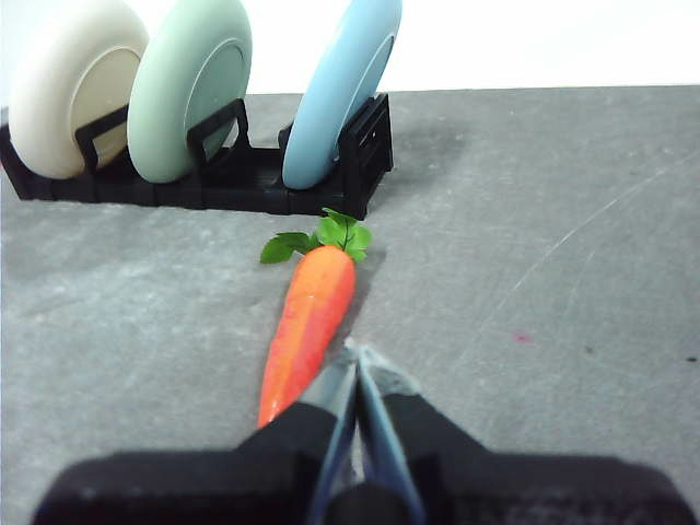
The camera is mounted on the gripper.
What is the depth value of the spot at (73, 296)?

37.9 cm

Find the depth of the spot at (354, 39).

34.8 cm

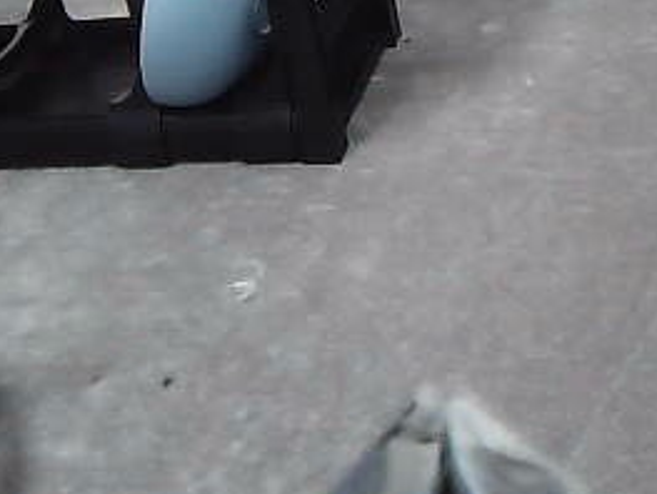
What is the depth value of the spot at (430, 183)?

41.0 cm

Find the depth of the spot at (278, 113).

43.9 cm

